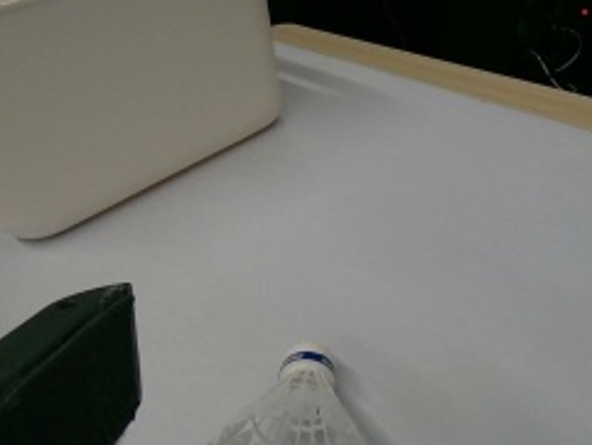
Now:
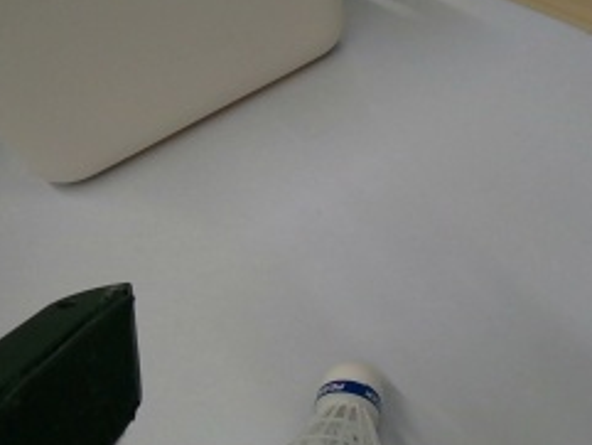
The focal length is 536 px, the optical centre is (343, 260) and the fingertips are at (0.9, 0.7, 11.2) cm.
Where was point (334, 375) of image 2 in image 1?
[293, 350]
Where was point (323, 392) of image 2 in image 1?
[285, 363]
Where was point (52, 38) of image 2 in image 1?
[35, 108]
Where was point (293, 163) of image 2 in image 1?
[246, 209]
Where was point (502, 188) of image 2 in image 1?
[428, 215]
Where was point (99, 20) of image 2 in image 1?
[76, 94]
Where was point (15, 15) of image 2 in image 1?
[6, 90]
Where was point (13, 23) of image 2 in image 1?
[3, 96]
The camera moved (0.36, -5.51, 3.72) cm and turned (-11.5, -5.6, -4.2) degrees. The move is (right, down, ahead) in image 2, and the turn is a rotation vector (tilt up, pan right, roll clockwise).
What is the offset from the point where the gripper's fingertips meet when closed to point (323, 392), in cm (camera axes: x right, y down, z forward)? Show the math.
Same point in image 1: (285, 363)
Lens distortion: small
Without the rotation = (285, 363) rotated by (11.5, 5.6, 4.2) degrees = (335, 251)
Disparity in y = 251 - 392 = -141 px
Pixels from centre = 251 - 260 = -9 px
Depth = (focal length × move down - pixels from centre × move ahead) / disparity = (536 × (-5.51) - (-9) × 3.72) / (-141) = (-2953.36 - (-33.48)) / (-141) = -2919.88 / (-141) = 20.7 cm
Right of the camera = (x - centre x) × depth / focal length = (323 - 343) × 20.7 / 536 = -0.8 cm
Down from the camera = (y - centre y) × depth / focal length = (392 - 260) × 20.7 / 536 = 5.1 cm
From the fingertips = (right, down, depth) - fingertips = (-0.8, 5.1, 20.7) - (0.9, 0.7, 11.2) = (-1.7, 4.4, 9.5) cm
Between the fingers? no
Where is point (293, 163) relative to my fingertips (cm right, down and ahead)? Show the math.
Same point in image 1: (246, 209)
Lens distortion: small
Without the rotation = (246, 209) rotated by (11.5, 5.6, 4.2) degrees = (305, 93)
Disparity in y = 93 - 163 = -70 px
Pixels from centre = 93 - 260 = -167 px
Depth = (focal length × move down - pixels from centre × move ahead) / disparity = (536 × (-5.51) - (-167) × 3.72) / (-70) = (-2953.36 - (-621.24)) / (-70) = -2332.12 / (-70) = 33.3 cm
Right of the camera = (x - centre x) × depth / focal length = (293 - 343) × 33.3 / 536 = -3.1 cm
Down from the camera = (y - centre y) × depth / focal length = (163 - 260) × 33.3 / 536 = -6.0 cm
From the fingertips = (right, down, depth) - fingertips = (-3.1, -6.0, 33.3) - (0.9, 0.7, 11.2) = (-4.0, -6.7, 22.1) cm
Between the fingers? no
